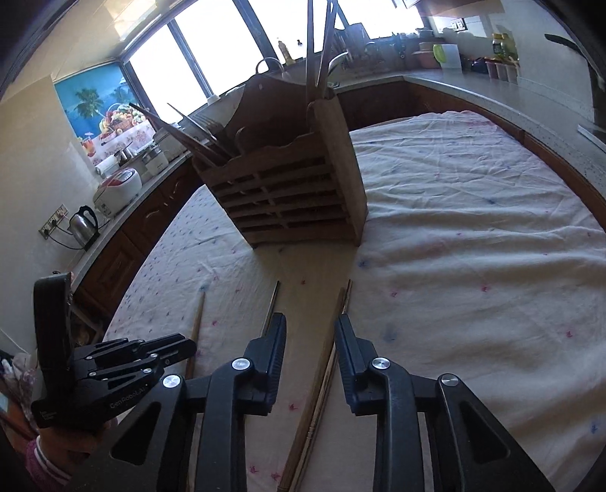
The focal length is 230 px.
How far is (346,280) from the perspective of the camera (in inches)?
7.97

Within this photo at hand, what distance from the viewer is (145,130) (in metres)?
1.616

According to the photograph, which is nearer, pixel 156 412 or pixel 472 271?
pixel 156 412

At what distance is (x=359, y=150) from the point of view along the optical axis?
380 mm

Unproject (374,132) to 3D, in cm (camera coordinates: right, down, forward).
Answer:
(13.6, -26.2, 41.5)

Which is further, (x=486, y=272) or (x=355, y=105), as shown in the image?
(x=355, y=105)

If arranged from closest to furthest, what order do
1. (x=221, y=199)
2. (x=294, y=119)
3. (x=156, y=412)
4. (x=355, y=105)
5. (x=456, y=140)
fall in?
(x=156, y=412), (x=294, y=119), (x=221, y=199), (x=456, y=140), (x=355, y=105)

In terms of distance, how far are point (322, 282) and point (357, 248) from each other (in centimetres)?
4.9

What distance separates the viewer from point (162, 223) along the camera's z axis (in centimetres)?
113.5

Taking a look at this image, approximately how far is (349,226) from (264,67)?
1.924 m

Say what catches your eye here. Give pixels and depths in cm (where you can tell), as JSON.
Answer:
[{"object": "rice cooker", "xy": [119, 187], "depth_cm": 91.4}, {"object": "kettle", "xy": [85, 223]}, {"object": "slatted wooden holder", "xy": [295, 201], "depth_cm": 21.1}]

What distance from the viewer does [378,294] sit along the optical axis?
0.592 ft

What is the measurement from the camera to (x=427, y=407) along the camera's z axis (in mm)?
64

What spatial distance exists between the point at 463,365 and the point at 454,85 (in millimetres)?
732

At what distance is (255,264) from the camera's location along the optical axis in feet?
0.871

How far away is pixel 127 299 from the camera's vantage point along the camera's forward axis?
0.346 metres

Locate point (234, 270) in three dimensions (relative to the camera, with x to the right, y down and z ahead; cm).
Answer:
(-8.9, 1.3, 27.3)

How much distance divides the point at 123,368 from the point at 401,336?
21.1 centimetres
